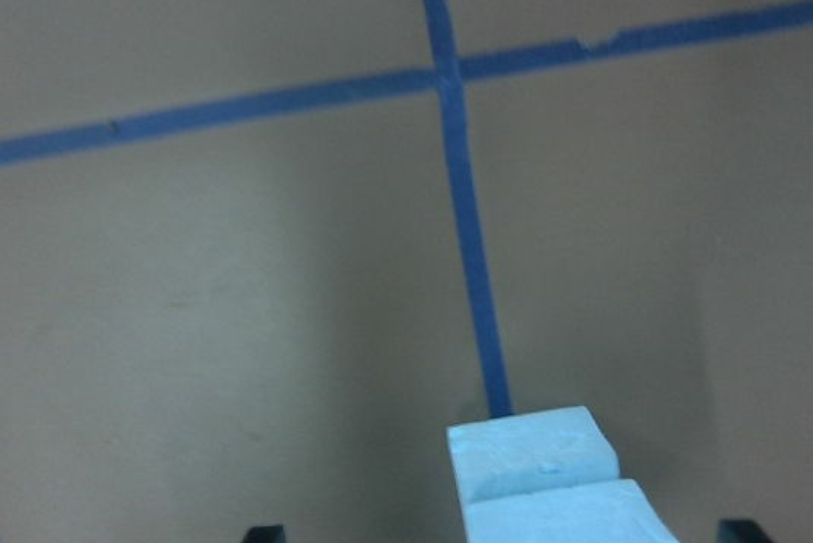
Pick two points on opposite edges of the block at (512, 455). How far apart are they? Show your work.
Actual size ≈ 6.1 cm
Opposite edges: (453, 466), (605, 440)
Size in the image = √((605 − 453)² + (466 − 440)²) = 154 px
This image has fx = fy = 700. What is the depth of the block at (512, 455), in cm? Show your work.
Distance from the camera = focal length × actual size ÷ size in the image = 700 × 6.1 ÷ 154 = 27.7 cm
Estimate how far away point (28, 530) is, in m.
0.316
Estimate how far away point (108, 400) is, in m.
0.308
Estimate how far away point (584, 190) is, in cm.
29.4
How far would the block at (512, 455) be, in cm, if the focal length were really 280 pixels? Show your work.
Distance from the camera = focal length × actual size ÷ size in the image = 280 × 6.1 ÷ 154 = 11.1 cm
